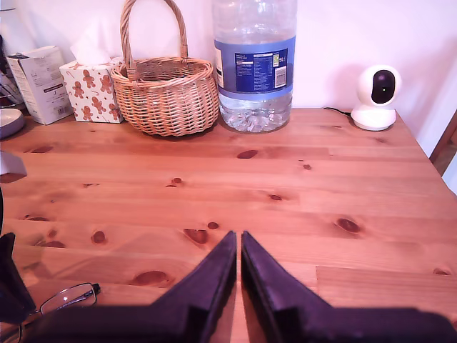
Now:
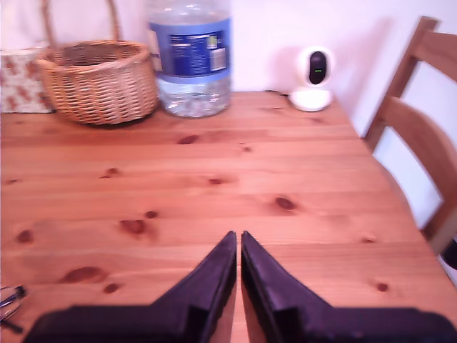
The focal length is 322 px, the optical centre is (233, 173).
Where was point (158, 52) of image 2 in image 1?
[221, 69]
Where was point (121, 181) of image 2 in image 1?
[185, 191]
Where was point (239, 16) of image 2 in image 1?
[303, 35]
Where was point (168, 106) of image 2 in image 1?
[228, 121]
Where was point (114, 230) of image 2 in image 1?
[179, 238]
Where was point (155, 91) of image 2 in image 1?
[217, 107]
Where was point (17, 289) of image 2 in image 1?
[93, 286]
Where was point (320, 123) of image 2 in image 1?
[384, 144]
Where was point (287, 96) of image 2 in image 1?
[349, 114]
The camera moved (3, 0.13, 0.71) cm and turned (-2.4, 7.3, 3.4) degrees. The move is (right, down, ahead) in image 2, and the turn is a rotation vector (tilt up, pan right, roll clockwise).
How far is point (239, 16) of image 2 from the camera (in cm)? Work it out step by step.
Match in image 1: (303, 35)
Lens distortion: small
Without the rotation = (303, 35) rotated by (2.4, -7.3, -3.4) degrees = (253, 19)
Disparity in x = 253 - 239 = 14 px
Pixels from centre = 253 - 233 = 20 px
Depth = (focal length × move right - pixels from centre × move ahead) / disparity = (322 × 3 - 20 × 0.71) / 14 = (966 - 14.2) / 14 = 951.8 / 14 = 68.0 cm
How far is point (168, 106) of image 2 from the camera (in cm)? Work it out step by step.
Match in image 1: (228, 121)
Lens distortion: small
Without the rotation = (228, 121) rotated by (2.4, -7.3, -3.4) degrees = (183, 108)
Disparity in x = 183 - 168 = 15 px
Pixels from centre = 183 - 233 = -50 px
Depth = (focal length × move right - pixels from centre × move ahead) / disparity = (322 × 3 - (-50) × 0.71) / 15 = (966 - (-35.5)) / 15 = 1001.5 / 15 = 66.8 cm
